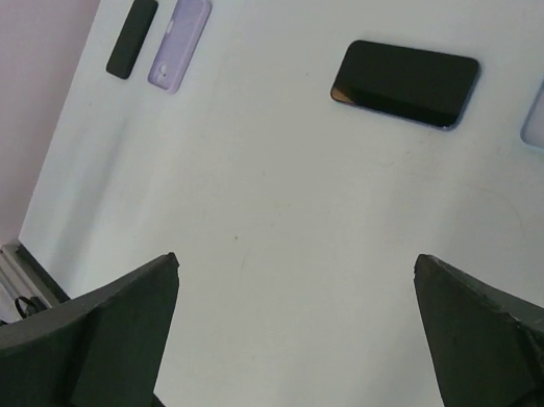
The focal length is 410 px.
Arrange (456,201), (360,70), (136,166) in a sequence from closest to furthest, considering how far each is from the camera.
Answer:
(456,201)
(360,70)
(136,166)

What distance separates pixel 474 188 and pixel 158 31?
1.903ft

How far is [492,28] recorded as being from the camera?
0.36m

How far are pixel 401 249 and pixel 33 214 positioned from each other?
2.596ft

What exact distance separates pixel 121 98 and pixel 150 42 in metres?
0.11

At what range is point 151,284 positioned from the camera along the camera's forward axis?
0.12m

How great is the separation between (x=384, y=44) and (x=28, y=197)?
0.85 metres

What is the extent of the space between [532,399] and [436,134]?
342mm

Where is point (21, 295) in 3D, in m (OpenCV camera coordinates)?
(-0.504, 0.185, 0.844)

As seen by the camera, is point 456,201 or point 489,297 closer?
point 489,297

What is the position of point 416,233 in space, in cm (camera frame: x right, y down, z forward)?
(13.6, 2.8, 37.5)

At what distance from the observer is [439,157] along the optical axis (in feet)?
1.23

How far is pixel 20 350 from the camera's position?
6.9cm

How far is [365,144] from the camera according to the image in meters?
0.42

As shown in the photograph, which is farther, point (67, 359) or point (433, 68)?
point (433, 68)

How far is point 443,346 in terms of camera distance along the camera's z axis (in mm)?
116

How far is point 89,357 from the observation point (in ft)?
0.29

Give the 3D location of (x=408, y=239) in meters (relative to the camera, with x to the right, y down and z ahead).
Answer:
(0.129, 0.035, 0.379)

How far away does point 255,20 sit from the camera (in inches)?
22.13

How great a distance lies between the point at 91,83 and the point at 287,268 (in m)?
0.60

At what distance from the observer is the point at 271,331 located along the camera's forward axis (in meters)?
0.46

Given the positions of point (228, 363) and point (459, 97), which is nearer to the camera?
point (459, 97)

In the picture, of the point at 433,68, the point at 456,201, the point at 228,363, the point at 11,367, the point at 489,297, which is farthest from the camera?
the point at 228,363
